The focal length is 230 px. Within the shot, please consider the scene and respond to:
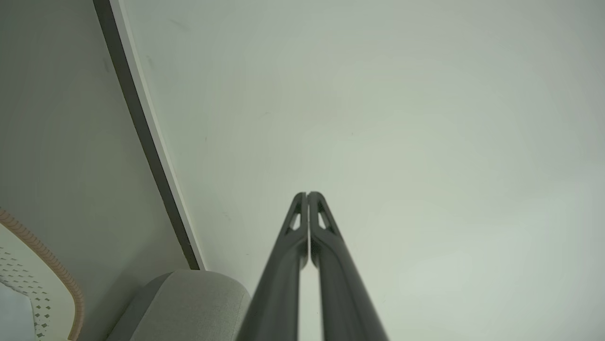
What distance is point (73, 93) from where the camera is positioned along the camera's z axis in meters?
0.46

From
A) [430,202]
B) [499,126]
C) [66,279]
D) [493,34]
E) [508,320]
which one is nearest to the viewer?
[66,279]

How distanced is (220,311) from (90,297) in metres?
0.30

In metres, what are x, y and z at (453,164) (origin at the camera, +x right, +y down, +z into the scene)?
(0.450, -0.048, 0.679)

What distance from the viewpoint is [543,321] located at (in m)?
1.10

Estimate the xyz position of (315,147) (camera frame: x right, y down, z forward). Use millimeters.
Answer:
(39, -96, 670)

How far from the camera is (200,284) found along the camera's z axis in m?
0.63

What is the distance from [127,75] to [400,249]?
1.02m

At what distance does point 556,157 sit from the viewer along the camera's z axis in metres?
0.64

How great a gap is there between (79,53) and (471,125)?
0.96m

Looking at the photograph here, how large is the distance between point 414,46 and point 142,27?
63.9 cm

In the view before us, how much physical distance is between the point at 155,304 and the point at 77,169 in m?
0.37

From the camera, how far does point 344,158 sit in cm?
68.5

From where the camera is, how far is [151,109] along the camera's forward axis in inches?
24.35

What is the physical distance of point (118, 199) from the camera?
0.60 m

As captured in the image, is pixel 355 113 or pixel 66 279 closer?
pixel 66 279

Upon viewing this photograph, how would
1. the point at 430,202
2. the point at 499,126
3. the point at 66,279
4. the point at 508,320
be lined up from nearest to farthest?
1. the point at 66,279
2. the point at 499,126
3. the point at 430,202
4. the point at 508,320

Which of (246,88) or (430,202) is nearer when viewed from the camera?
(246,88)

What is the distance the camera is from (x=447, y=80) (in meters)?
0.56

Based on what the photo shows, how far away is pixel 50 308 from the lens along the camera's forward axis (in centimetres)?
33.3

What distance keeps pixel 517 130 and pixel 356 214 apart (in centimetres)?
51.3

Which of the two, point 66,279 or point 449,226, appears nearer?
point 66,279

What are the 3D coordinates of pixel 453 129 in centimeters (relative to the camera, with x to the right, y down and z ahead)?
(41.5, -14.1, 62.5)
